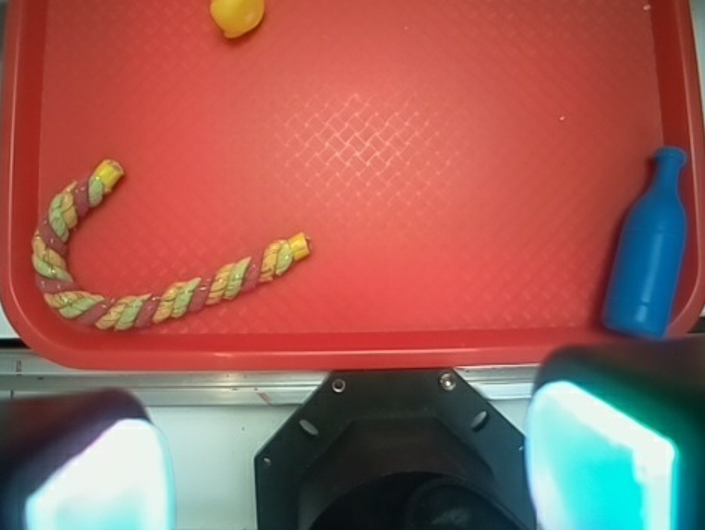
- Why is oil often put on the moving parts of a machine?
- Oil reduces friction, so the parts move smoothly and wear out more slowly.
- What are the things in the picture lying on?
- They are lying on a red plastic tray with a textured surface.
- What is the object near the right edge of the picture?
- It is a blue bottle with a narrow neck.
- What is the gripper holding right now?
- The gripper isn't holding anything.
- Estimate the distance between the camera and the red tray at pixel (498,329). (in mm)
- 288 mm
